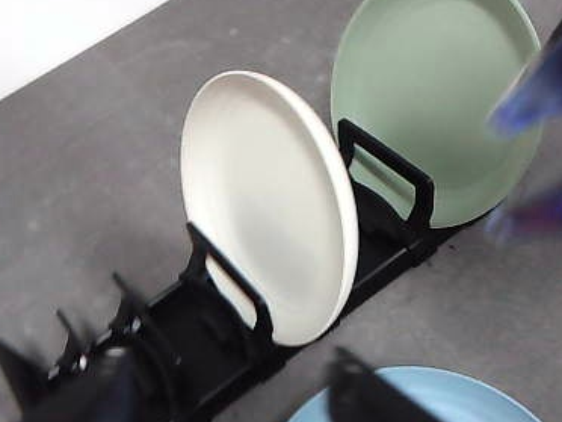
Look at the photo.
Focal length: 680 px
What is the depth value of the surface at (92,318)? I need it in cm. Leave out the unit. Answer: 58.8
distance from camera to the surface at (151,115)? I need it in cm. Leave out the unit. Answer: 75.7
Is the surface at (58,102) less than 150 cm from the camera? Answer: Yep.
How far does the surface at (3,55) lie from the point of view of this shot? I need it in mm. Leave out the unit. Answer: 789
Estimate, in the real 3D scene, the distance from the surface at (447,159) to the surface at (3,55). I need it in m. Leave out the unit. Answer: 0.532
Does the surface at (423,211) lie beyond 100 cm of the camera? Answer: Nope.
